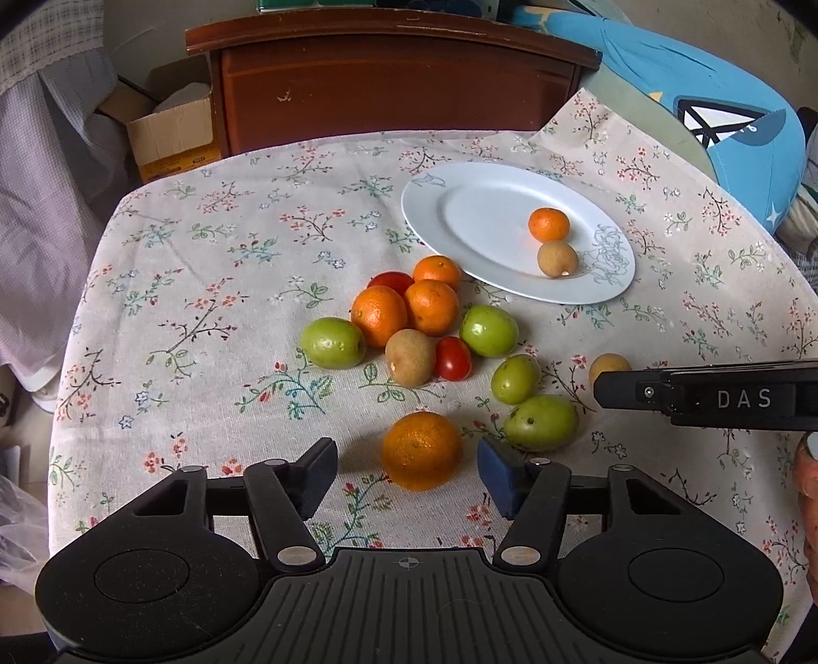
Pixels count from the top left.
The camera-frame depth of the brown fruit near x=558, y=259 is 0.248 m.
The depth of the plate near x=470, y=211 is 0.310 m.
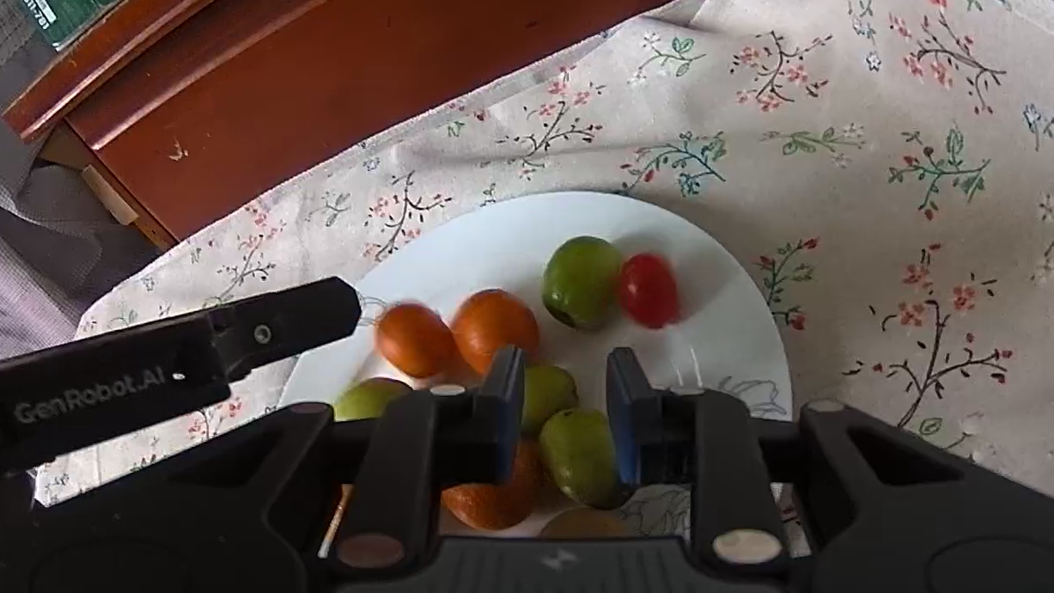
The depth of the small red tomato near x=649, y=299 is 0.214 m.
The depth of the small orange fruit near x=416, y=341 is 0.223 m.
